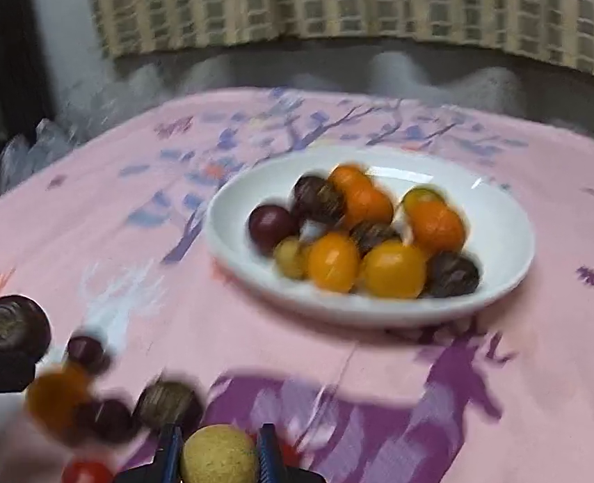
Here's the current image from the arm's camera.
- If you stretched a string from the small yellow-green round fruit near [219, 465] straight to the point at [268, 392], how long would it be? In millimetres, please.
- ~128 millimetres.
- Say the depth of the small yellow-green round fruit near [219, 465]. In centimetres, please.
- ~9.2 centimetres.
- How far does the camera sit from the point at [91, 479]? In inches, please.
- ~5.9 inches.
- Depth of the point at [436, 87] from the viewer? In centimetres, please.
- ~101.8 centimetres.
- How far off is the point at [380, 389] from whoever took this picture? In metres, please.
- ~0.217 metres.
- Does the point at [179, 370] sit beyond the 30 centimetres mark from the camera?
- No.
